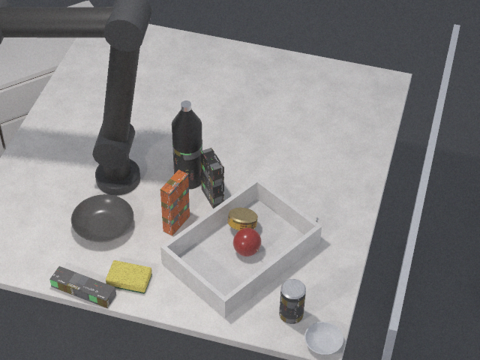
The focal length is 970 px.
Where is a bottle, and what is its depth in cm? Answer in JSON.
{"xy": [187, 144], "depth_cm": 281.5}
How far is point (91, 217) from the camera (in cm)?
286.9
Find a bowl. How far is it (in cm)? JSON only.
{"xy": [323, 337], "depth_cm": 259.5}
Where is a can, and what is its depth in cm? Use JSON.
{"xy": [242, 218], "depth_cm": 278.7}
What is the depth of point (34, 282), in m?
2.712
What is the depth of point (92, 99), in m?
3.226
